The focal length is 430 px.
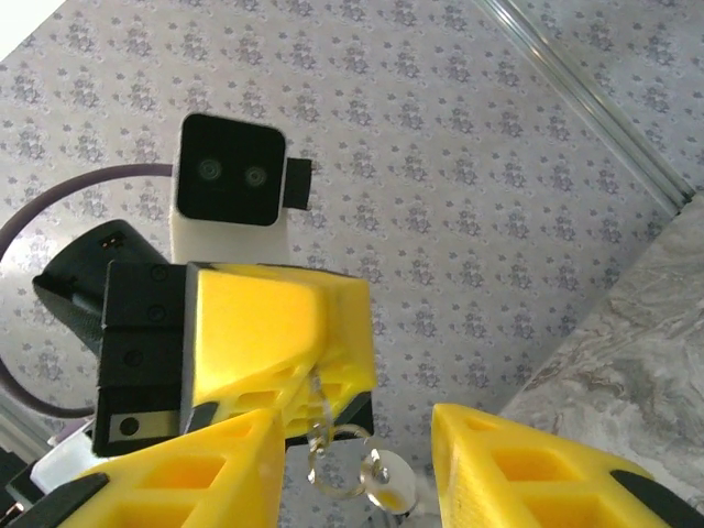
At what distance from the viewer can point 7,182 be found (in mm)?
659

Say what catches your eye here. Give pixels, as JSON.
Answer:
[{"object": "small silver key", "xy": [384, 484]}, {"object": "wire key ring", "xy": [317, 435]}]

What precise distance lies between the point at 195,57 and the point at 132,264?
655 mm

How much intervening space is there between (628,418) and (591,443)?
50mm

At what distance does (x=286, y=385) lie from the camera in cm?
10.4

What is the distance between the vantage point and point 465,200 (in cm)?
73.1

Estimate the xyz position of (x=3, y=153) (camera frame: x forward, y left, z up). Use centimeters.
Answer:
(65.8, 54.1, 17.2)

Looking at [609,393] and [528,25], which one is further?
[528,25]

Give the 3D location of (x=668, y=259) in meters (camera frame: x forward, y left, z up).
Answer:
(0.623, -0.461, 0.008)

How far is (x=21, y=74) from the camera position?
2.166 feet

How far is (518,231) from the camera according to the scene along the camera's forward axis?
0.740 meters

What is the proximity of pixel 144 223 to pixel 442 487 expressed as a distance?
69.7 cm

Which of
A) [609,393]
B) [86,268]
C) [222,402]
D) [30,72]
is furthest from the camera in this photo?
[30,72]

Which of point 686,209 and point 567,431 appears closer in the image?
point 567,431

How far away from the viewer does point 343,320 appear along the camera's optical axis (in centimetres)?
10.5

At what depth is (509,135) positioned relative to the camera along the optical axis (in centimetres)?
73.7

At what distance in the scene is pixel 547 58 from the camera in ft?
2.365

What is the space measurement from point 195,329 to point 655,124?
824 millimetres
